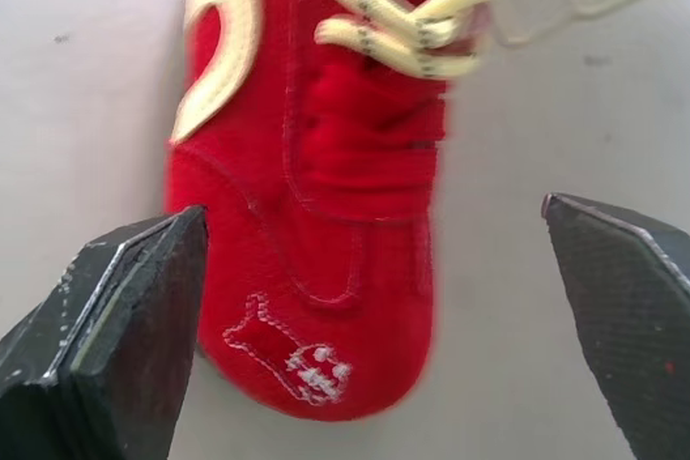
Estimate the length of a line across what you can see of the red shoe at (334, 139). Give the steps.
Actual size ≈ 7.0 cm
Opposite edges: (176, 114), (437, 156)
Size in the image = √((437 - 176)² + (156 - 114)²) = 264 px
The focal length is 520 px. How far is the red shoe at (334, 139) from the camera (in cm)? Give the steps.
Distance from the camera = focal length × actual size / size in the image = 520 × 7.0 / 264 = 13.8 cm
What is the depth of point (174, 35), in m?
0.149
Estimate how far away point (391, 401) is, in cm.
13.4
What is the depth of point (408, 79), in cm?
12.2
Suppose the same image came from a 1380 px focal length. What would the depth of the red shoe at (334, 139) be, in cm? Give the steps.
Distance from the camera = focal length × actual size / size in the image = 1380 × 7.0 / 264 = 36.6 cm
